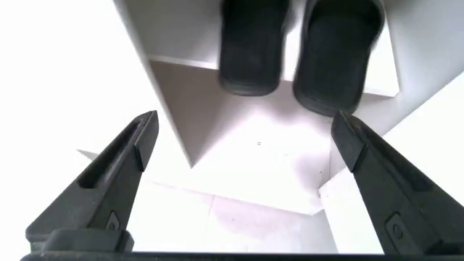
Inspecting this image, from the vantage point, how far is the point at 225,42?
292mm

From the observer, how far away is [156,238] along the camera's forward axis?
47.8 centimetres

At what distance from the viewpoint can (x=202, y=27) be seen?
1.016ft

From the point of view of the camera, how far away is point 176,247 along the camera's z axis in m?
0.480

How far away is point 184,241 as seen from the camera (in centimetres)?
46.9

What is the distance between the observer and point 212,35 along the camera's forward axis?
0.303 meters

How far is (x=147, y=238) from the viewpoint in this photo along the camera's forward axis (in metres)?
0.482

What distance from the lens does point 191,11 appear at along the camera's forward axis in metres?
0.319
